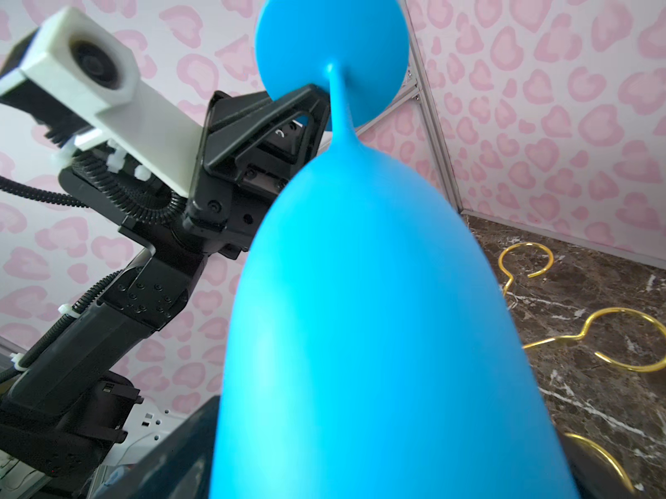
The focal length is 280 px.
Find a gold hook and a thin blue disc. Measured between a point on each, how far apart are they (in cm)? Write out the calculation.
Gold hook: pixel (518, 245), depth ~ 71.0 cm
Thin blue disc: pixel (310, 33), depth ~ 12.3 cm
Difference in the image plane ~ 42.7 cm
Depth difference = 71.0 - 12.3 = 58.7 cm
Straight-line distance = sqrt(difference in the image plane**2 + depth difference**2) = sqrt(42.7**2 + 58.7**2) = 72.6 cm
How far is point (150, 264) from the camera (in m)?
0.237
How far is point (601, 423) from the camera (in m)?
0.407
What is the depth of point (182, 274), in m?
0.249
